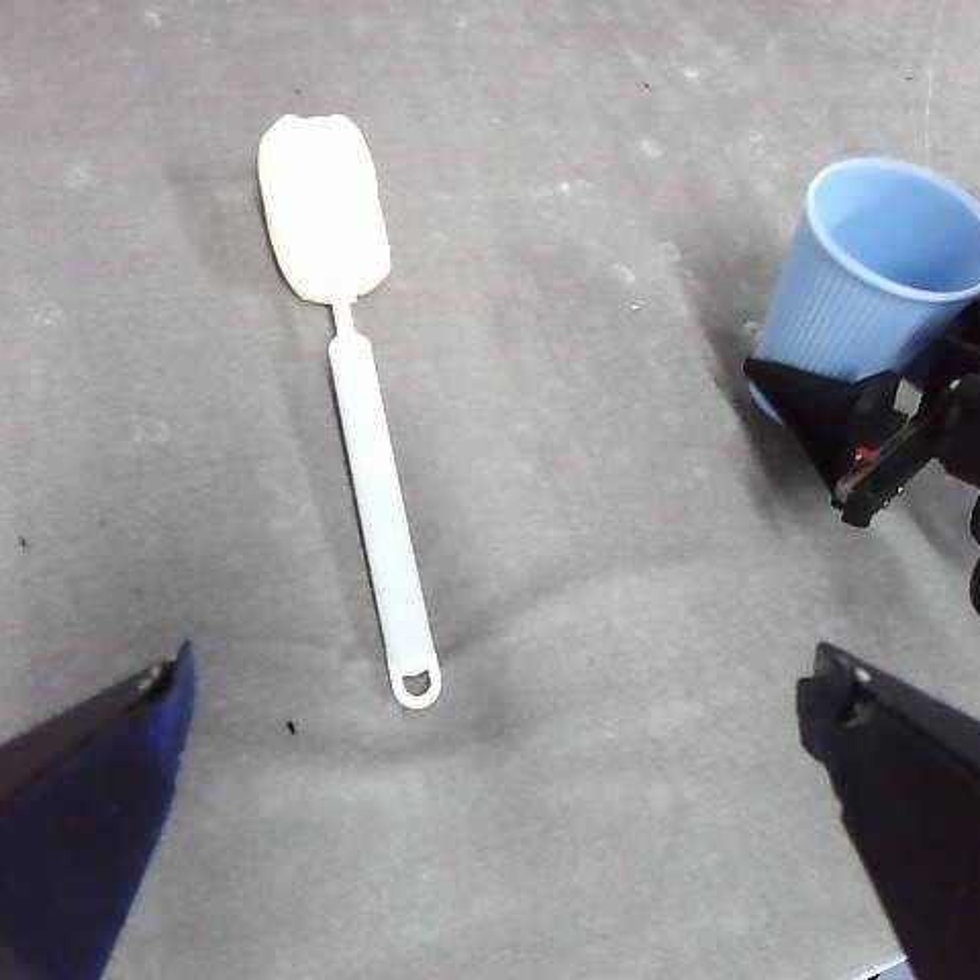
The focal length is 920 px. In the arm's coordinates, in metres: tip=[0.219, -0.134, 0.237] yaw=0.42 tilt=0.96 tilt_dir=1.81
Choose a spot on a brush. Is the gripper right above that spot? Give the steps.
Brush: pixel (370, 480)
Where the gripper would land: (337, 928)
Offset right in the image: about -0.005 m, ignoring height (the point only appears right of the landing spot because of the viewpoint)
Offset up in the image: about 0.164 m
Image right, in the arm's axes = (cos(yaw), sin(yaw)) = (cos(0.42), sin(0.42)) = (0.913, 0.408)
Image up, in the arm's axes = (-sin(yaw), cos(yaw)) = (-0.408, 0.913)
Move = offset right * image right + offset up * image up = -0.005 * (0.913, 0.408) + 0.164 * (-0.408, 0.913) = (-0.071, 0.148) m
Goal = tip + move = (0.219, -0.134) + (-0.071, 0.148) = (0.148, 0.014) m
Length of the move = sqrt((-0.071)^2 + 0.148^2) = 0.164 m
Lined up (within 0.02 m)? 0.164 >= 0.02, so no
